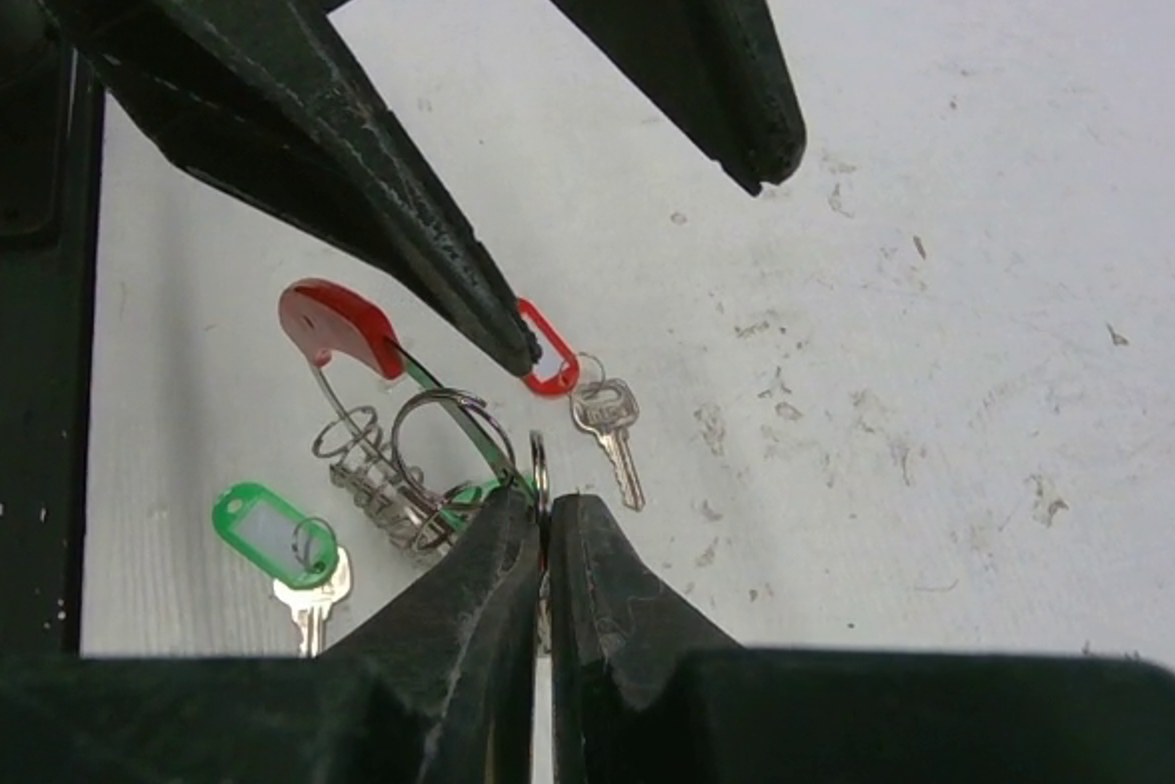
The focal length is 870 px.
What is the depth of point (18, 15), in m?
0.347
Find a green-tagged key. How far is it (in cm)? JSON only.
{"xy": [288, 543], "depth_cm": 29.7}
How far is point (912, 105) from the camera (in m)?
0.429
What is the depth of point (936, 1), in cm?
46.8
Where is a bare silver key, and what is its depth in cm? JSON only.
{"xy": [606, 407], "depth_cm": 33.4}
